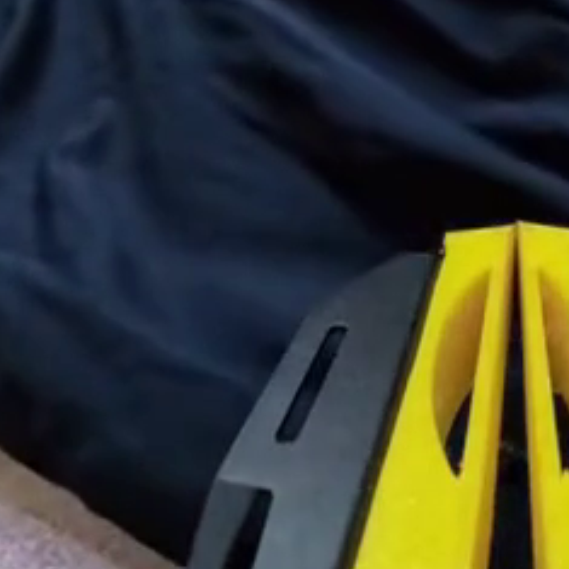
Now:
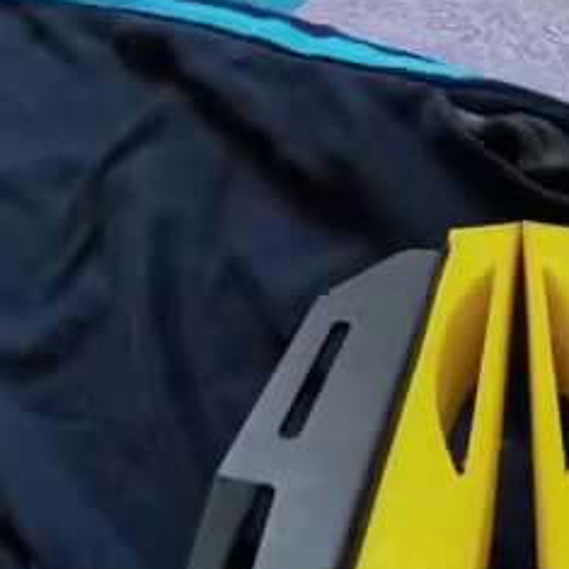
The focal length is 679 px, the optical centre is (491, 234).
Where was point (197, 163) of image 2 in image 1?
out of view
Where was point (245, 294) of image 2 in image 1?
out of view
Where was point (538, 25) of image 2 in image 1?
out of view
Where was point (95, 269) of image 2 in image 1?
out of view
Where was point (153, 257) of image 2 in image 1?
out of view
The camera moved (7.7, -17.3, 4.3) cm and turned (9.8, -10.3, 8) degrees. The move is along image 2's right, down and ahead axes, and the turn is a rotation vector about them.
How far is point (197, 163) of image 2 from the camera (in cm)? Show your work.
Same point in image 1: out of view, so can't triangulate
Estimated depth ~ 29.1 cm
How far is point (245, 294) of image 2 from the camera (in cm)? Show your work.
Same point in image 1: out of view, so can't triangulate
Estimated depth ~ 25.5 cm
